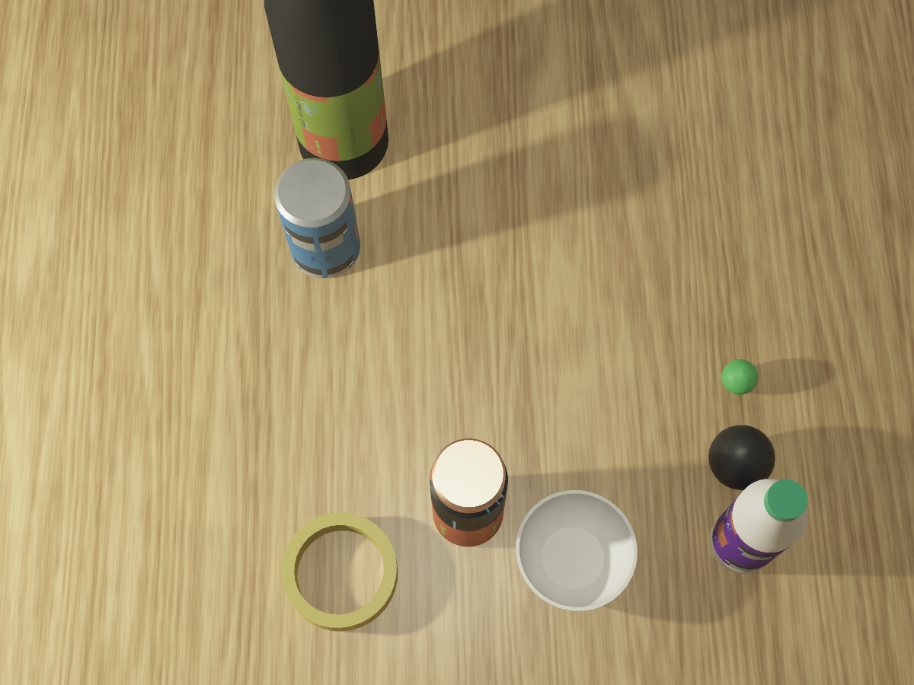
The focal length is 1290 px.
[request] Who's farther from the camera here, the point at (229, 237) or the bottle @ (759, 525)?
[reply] the point at (229, 237)
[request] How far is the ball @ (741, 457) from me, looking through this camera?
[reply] 109.4 cm
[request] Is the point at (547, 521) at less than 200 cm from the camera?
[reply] yes
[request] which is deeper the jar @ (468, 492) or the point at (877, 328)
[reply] the point at (877, 328)
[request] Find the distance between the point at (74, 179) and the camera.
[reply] 124.6 cm
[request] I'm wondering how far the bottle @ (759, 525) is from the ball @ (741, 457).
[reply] 11.1 cm
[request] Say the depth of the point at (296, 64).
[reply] 105.9 cm
